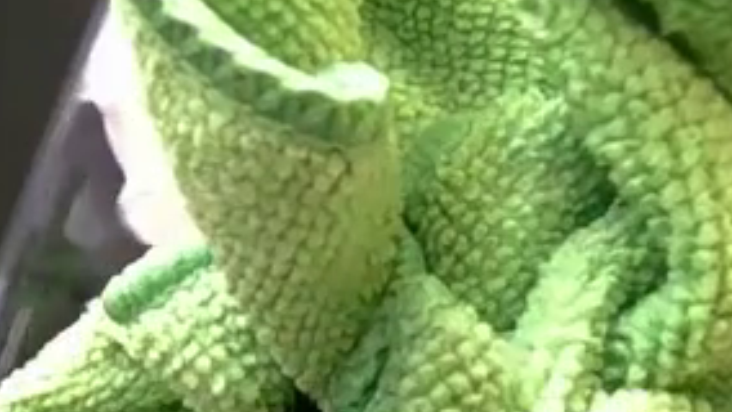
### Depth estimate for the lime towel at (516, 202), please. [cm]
Its depth is about 8.9 centimetres.

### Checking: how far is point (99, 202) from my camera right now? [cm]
Around 24.6 centimetres.

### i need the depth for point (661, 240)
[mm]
That's 81 millimetres.

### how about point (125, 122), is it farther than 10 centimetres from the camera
yes

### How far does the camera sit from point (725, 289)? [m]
Looks like 0.078 metres.

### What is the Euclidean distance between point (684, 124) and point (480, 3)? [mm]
27 millimetres

